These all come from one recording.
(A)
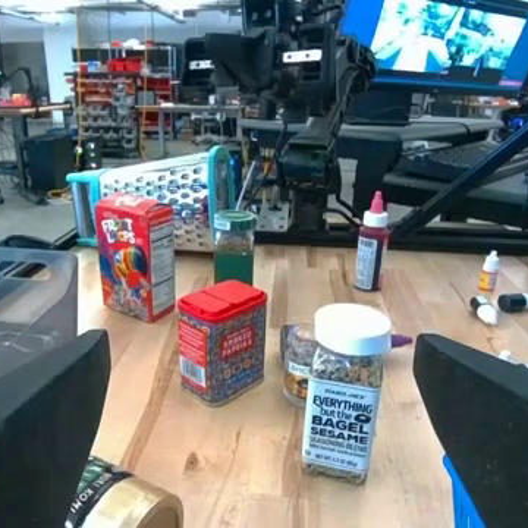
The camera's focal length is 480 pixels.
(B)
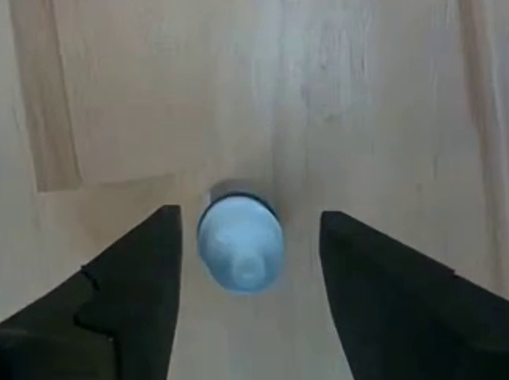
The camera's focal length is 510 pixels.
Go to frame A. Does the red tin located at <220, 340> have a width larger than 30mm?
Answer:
Yes.
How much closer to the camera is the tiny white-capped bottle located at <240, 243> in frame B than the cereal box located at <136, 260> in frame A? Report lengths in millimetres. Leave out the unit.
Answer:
411
